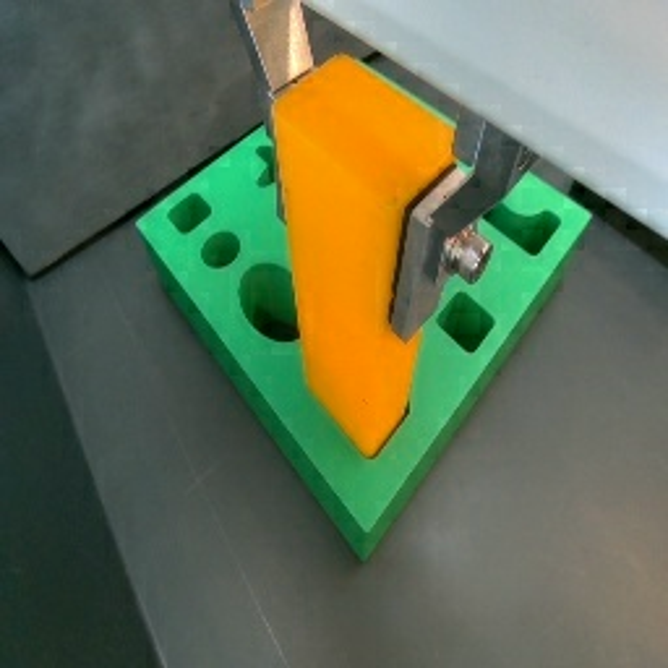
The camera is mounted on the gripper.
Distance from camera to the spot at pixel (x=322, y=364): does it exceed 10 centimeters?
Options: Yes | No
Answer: Yes
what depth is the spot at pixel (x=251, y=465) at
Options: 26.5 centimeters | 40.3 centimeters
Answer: 26.5 centimeters
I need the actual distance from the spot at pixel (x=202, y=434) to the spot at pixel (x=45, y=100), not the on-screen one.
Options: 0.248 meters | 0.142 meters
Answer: 0.248 meters
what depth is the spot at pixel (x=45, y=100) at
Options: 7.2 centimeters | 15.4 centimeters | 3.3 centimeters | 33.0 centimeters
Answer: 33.0 centimeters
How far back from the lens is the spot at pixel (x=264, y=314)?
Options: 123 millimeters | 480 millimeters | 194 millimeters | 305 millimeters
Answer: 305 millimeters
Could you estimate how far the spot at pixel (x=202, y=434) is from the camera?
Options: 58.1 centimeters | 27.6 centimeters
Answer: 27.6 centimeters
